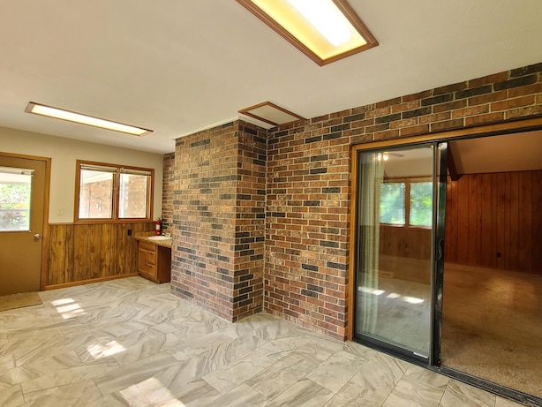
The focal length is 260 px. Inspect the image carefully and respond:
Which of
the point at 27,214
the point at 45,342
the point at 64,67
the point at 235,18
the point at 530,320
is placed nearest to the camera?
the point at 235,18

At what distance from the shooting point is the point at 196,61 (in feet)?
6.40

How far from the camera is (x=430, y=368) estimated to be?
2.33 metres

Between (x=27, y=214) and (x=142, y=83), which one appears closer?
(x=142, y=83)

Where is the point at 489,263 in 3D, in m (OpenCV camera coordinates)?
(5.47, 1.51, 6.62)

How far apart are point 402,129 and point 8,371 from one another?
13.1 feet

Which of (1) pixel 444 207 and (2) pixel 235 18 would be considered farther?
(1) pixel 444 207

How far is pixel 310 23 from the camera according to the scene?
1.58 metres

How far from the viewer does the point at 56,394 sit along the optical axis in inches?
76.3

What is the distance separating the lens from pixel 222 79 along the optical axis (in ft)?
7.26

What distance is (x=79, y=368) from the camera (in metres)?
2.24

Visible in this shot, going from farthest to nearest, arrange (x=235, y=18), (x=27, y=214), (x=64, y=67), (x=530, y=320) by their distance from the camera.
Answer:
(x=27, y=214)
(x=530, y=320)
(x=64, y=67)
(x=235, y=18)

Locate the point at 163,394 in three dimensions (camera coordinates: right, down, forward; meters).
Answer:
(-0.79, 1.41, 1.96)

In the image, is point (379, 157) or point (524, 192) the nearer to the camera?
point (379, 157)

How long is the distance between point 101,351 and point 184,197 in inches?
84.3

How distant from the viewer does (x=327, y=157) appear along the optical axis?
2953mm

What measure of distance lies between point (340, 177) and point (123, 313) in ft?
10.4

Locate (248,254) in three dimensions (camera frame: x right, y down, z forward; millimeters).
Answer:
(-287, 654, 3372)

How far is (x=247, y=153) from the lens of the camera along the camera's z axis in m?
3.35

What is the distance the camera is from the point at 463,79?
2.10 m

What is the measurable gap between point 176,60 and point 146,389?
2475 millimetres

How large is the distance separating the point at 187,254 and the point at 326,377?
248 cm

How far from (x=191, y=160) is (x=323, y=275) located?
8.06ft
